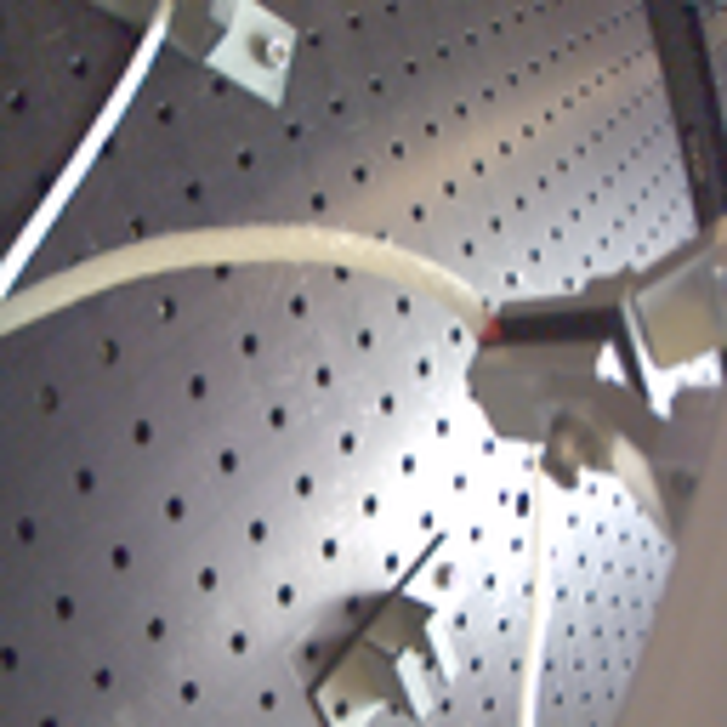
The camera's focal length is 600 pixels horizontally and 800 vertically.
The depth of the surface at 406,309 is 28.1 cm.
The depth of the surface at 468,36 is 30.6 cm.
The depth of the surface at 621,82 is 39.4 cm.
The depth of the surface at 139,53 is 18.7 cm.
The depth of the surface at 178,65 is 20.8 cm.
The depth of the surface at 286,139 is 23.7 cm.
